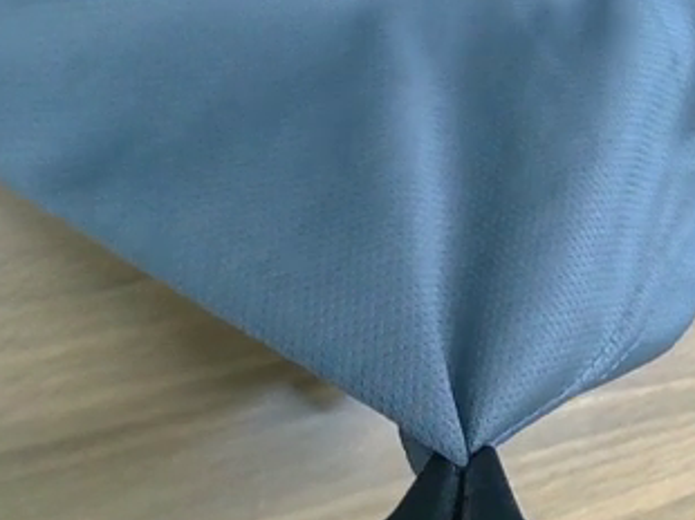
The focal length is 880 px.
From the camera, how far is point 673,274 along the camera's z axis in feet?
0.62

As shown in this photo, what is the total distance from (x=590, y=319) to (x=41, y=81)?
0.331 ft

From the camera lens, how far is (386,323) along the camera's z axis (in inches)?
5.82

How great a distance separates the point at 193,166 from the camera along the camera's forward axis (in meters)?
0.17

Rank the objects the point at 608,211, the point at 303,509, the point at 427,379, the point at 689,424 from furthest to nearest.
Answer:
the point at 689,424 → the point at 303,509 → the point at 608,211 → the point at 427,379

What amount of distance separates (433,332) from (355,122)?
4.6 cm

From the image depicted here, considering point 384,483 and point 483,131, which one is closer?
point 483,131

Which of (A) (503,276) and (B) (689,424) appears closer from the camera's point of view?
(A) (503,276)

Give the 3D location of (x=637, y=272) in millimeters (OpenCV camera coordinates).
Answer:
(58, 2, 170)

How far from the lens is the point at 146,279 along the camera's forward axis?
0.17m

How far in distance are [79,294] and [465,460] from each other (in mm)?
77

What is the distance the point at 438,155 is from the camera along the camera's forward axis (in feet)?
0.56

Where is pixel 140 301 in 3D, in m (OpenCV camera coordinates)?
(-0.037, 0.008, 0.169)

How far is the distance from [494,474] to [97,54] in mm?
96

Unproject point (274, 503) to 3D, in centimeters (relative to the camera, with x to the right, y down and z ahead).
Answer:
(-1.5, 5.1, 18.6)

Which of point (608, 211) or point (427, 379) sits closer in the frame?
point (427, 379)

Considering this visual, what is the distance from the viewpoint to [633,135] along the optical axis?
0.18m

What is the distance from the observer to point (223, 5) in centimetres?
16.5

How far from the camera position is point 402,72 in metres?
0.17

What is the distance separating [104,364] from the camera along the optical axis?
6.66 inches

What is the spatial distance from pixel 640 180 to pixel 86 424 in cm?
11.7

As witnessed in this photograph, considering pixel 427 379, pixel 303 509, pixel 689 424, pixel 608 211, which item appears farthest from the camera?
pixel 689 424

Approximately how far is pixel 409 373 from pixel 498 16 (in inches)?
3.23
